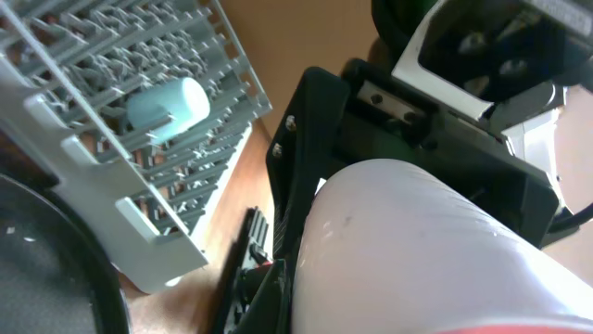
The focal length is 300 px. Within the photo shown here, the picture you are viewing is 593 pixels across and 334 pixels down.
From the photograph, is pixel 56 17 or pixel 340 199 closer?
pixel 340 199

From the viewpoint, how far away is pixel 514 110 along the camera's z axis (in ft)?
0.72

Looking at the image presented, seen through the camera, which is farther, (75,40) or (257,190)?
(257,190)

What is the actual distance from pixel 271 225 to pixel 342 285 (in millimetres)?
670

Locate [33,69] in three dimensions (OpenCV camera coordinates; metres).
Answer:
(-0.207, -0.078, 0.235)

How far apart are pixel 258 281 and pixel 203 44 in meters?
0.49

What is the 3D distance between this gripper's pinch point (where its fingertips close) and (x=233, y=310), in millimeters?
419

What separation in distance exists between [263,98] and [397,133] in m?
0.60

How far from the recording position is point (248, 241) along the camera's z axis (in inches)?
22.72

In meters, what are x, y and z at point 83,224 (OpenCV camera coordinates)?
(-0.213, 0.056, 0.298)

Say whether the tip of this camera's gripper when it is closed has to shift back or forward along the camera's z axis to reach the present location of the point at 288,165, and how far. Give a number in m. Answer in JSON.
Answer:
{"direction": "forward", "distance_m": 0.055}

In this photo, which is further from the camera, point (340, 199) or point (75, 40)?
point (75, 40)

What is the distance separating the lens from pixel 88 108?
248 millimetres

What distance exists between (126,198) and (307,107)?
0.25 metres

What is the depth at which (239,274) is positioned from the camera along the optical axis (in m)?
0.51

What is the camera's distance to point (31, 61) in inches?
9.12

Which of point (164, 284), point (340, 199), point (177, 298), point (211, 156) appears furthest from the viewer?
point (211, 156)

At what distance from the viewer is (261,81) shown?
82.5cm

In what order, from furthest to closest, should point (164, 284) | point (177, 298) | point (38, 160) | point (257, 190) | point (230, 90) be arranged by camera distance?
point (257, 190) > point (230, 90) > point (177, 298) > point (164, 284) > point (38, 160)

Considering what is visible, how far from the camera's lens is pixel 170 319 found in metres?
0.38

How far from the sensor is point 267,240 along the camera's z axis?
2.134 feet

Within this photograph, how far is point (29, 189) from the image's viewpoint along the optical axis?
263 mm

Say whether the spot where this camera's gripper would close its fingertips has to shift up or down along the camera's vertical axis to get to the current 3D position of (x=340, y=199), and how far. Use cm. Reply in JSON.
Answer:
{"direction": "up", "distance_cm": 2.3}

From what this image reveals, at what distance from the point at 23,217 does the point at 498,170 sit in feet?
1.19

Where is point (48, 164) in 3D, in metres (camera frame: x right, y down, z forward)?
(-0.226, -0.003, 0.271)

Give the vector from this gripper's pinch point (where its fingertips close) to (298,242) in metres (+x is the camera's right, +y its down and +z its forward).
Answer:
(0.002, -0.007, 0.012)
